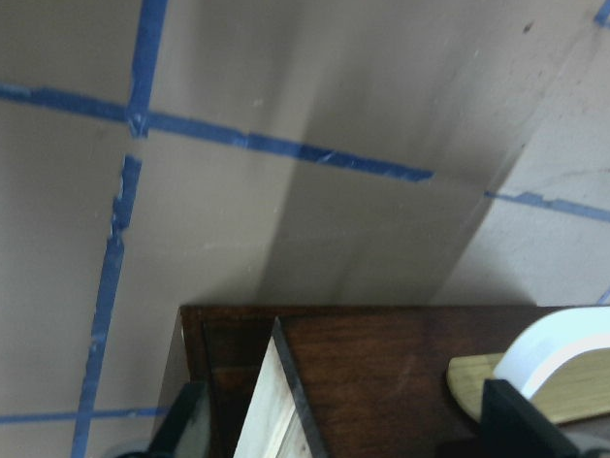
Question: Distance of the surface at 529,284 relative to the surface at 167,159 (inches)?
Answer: 13.6 in

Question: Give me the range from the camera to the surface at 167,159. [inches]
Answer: 9.2 in.

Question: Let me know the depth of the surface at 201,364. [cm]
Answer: I'd say 25.2 cm.

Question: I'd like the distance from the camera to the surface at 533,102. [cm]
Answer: It's roughly 28.7 cm from the lens.

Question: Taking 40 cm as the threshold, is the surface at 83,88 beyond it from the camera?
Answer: no

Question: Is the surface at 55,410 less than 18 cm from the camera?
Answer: no

